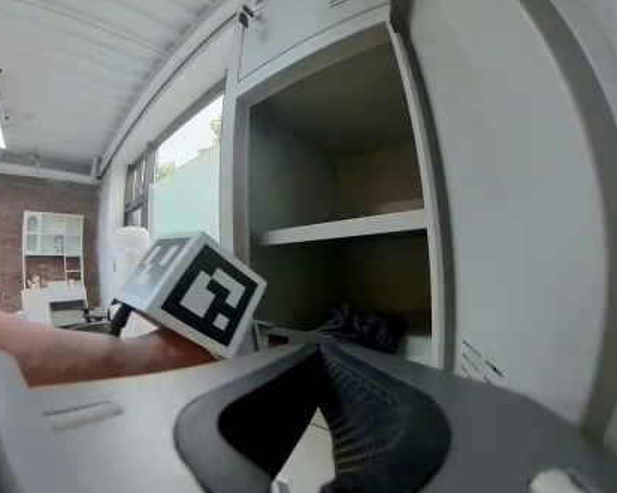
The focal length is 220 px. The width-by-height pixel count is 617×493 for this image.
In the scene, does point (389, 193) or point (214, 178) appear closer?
point (389, 193)

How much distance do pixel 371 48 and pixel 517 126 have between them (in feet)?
0.756

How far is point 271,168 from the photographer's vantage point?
36.3 centimetres

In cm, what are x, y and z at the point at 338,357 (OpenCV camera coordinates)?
(1.2, 4.8, 9.2)

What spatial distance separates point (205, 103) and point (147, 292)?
2113mm

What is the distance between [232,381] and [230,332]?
0.091 metres

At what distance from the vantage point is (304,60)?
22.6 cm

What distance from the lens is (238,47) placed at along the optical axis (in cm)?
29.6

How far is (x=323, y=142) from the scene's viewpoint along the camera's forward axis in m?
0.487

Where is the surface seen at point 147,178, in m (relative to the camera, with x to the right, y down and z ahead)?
(-1.825, -0.737, 2.189)

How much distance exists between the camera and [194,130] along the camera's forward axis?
69.24 inches

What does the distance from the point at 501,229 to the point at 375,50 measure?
248 millimetres

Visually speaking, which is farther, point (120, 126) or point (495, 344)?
point (120, 126)

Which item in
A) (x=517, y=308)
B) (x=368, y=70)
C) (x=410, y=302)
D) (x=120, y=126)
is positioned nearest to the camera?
(x=517, y=308)

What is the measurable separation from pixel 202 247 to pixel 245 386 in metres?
0.114

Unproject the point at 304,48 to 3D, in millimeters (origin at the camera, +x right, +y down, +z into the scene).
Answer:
(-8, -244, 222)

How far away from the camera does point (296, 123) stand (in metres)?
0.379

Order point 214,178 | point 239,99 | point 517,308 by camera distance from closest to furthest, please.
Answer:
point 517,308
point 239,99
point 214,178

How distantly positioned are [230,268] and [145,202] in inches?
107.21

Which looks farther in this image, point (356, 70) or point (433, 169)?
point (356, 70)

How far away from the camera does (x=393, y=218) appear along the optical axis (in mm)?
220

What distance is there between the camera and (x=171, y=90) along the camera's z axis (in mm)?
1491

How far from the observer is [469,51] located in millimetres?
74
